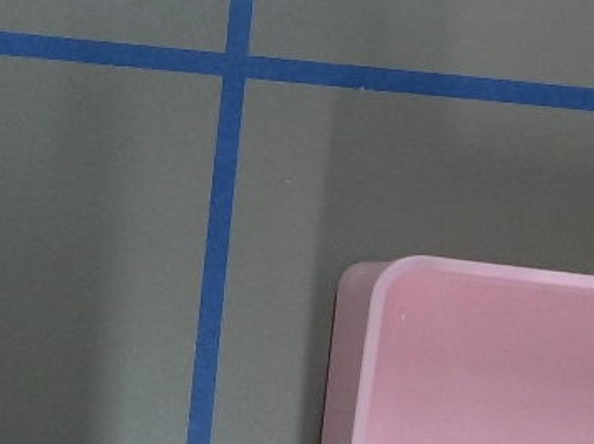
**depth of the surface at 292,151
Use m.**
0.338

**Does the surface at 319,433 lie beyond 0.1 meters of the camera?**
yes

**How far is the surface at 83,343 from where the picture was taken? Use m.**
0.329

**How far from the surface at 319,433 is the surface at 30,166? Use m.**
0.171

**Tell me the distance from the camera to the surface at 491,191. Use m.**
0.350

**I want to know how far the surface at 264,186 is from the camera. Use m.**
0.337

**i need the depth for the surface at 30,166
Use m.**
0.324

